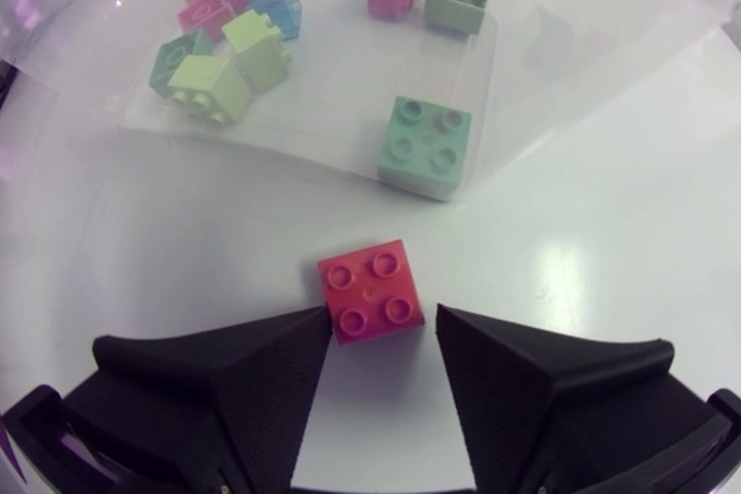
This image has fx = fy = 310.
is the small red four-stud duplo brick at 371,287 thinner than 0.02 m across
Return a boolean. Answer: false
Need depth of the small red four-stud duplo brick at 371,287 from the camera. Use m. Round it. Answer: 0.12 m
